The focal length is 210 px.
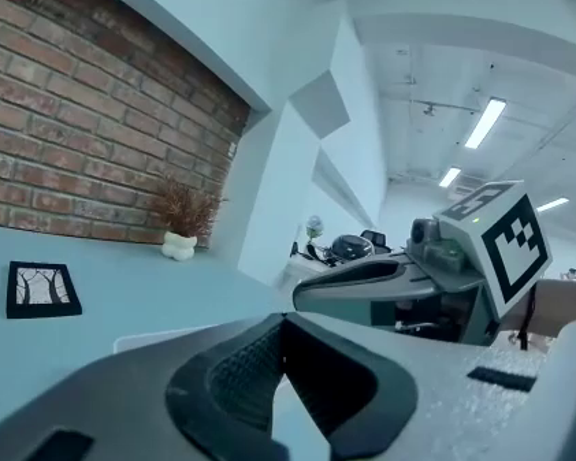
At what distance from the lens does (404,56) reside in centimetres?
171.6

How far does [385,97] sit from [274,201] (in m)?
2.766

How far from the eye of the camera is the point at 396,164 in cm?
430.4

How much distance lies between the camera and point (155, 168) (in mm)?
598

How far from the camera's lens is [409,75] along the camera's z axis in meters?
1.951

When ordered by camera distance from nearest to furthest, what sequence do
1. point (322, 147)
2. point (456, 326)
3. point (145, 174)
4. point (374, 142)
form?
point (456, 326), point (145, 174), point (322, 147), point (374, 142)

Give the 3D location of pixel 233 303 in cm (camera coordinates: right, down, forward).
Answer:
(-13.3, 18.0, 48.9)

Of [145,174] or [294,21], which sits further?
[294,21]

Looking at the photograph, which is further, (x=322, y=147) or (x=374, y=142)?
(x=374, y=142)

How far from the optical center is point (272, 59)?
0.707 m

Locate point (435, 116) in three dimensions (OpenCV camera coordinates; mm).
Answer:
(2235, -1651, 2465)

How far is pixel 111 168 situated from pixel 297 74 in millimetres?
812

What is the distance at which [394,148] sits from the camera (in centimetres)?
372.0

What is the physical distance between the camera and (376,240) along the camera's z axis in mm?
2544

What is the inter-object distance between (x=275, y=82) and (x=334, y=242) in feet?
3.583

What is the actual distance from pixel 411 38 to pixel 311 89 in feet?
2.461

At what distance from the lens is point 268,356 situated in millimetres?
87

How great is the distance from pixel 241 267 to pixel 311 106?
0.801 meters

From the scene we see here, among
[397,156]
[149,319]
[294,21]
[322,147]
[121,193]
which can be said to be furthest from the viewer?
[397,156]

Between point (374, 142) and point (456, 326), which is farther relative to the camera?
point (374, 142)

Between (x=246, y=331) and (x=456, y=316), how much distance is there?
12.9cm

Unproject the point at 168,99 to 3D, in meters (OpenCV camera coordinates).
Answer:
(-0.398, -0.436, 0.550)

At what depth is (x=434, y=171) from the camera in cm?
392.7
